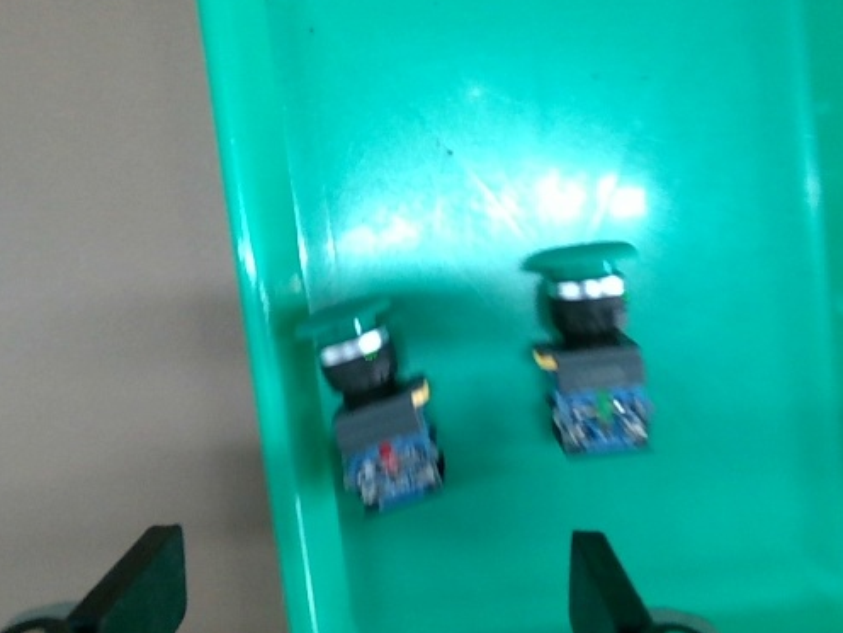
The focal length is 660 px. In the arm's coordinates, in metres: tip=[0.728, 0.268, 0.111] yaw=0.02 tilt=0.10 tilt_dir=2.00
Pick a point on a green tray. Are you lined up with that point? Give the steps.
Green tray: pixel (463, 84)
Where the gripper would land: (405, 460)
Gap right in the picture ≈ 0.023 m
Gap up in the picture ≈ 0.147 m
Picture right, in the arm's axes = (cos(yaw), sin(yaw)) = (cos(0.02), sin(0.02)) = (1.000, 0.020)
Picture up, in the arm's axes = (-sin(yaw), cos(yaw)) = (-0.020, 1.000)
Move = gap right × picture right + gap up × picture up = 0.023 × (1.000, 0.020) + 0.147 × (-0.020, 1.000) = (0.020, 0.147) m
Goal = tip + move = (0.728, 0.268) + (0.020, 0.147) = (0.748, 0.415) m
Distance to move = √(0.020² + 0.147²) = 0.148 m
Lined up (within 0.02 m)? 0.148 ≥ 0.02, so no
